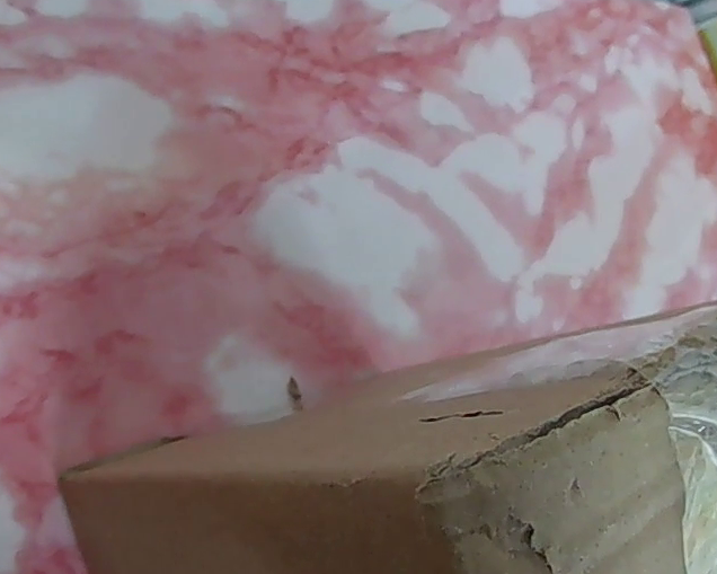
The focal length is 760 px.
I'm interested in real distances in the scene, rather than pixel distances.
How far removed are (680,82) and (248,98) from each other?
379mm

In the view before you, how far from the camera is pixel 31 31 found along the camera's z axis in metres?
0.228

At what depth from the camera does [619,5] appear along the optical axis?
483 mm

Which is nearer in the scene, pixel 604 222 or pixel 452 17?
pixel 452 17

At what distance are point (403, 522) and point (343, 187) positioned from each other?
0.724 feet

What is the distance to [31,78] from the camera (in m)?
0.226

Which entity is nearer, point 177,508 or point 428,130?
point 177,508

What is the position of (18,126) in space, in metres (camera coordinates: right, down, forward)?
(-0.108, -0.052, 0.221)

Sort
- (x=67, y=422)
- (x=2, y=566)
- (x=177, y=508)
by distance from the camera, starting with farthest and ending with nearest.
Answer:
(x=67, y=422)
(x=2, y=566)
(x=177, y=508)

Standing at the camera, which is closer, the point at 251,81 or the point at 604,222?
the point at 251,81

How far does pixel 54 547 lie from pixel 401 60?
24.7 cm

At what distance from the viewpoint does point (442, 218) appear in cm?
32.7

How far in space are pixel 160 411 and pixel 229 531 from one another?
4.63 inches

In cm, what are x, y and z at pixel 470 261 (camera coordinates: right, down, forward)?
(4.9, -1.1, 33.2)

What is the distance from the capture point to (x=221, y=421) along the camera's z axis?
24.5 cm

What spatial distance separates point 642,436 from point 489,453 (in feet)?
0.098

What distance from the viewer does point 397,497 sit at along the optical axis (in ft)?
0.282

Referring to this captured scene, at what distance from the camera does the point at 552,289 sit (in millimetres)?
365

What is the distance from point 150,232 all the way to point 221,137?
0.155 feet

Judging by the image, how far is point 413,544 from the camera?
0.279ft

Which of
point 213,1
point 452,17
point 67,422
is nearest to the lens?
point 67,422

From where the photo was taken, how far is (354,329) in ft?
0.937

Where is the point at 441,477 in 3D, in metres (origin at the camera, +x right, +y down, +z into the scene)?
(0.009, 0.021, 0.082)
